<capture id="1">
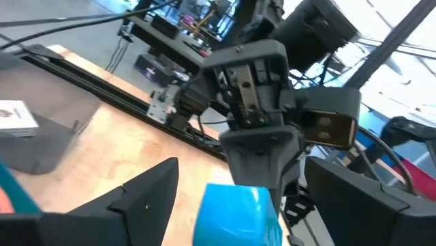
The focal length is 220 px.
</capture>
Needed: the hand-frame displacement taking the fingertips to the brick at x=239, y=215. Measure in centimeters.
0.3 cm to the left, 0.3 cm down, 3.2 cm back.
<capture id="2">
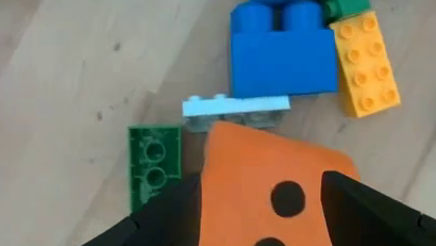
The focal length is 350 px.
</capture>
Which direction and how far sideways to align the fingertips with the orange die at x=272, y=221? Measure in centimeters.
1.0 cm to the right.
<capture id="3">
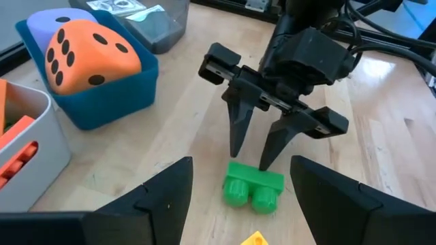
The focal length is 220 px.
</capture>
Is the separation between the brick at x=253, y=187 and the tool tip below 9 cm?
No.
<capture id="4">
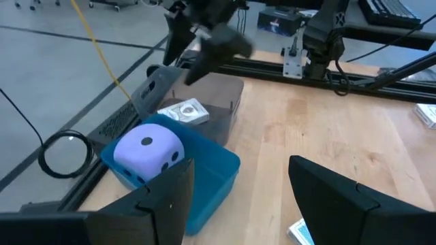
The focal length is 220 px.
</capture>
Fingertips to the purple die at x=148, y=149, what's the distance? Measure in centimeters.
23.1 cm.
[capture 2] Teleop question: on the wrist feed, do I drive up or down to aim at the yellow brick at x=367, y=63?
Up.
